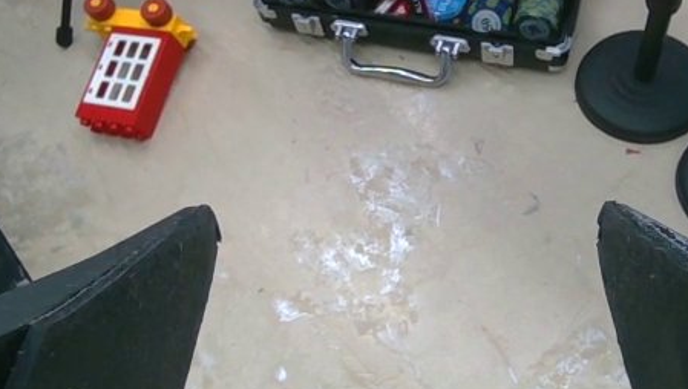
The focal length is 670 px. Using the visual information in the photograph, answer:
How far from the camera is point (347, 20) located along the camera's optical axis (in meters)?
0.596

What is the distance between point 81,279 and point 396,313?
1.373ft

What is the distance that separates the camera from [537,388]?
46.3cm

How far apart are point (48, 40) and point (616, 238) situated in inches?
28.37

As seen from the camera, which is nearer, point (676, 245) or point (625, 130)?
point (676, 245)

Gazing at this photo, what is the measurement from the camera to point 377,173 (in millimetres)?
564

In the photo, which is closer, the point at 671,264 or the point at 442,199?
the point at 671,264

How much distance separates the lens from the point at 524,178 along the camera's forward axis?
53.2cm

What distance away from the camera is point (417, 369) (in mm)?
488

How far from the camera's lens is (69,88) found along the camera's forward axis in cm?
68.6

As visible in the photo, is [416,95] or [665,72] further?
[416,95]

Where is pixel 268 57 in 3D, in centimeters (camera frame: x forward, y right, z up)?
(64.7, -7.2, 13.4)

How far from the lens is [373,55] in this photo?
619 millimetres

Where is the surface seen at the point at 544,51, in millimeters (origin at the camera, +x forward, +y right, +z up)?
(537, 168, 120)

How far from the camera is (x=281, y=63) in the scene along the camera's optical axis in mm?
641

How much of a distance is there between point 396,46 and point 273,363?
0.297 m

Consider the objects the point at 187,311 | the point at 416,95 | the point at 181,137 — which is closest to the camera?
the point at 187,311

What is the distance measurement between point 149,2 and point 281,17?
12.3 centimetres

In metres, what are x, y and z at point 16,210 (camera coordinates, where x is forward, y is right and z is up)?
(0.634, -0.295, -0.013)

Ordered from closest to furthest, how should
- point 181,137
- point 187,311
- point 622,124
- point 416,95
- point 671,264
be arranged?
point 671,264 < point 187,311 < point 622,124 < point 416,95 < point 181,137

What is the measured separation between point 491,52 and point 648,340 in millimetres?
469

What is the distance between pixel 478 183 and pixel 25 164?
42.5cm

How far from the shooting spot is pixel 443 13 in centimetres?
60.3
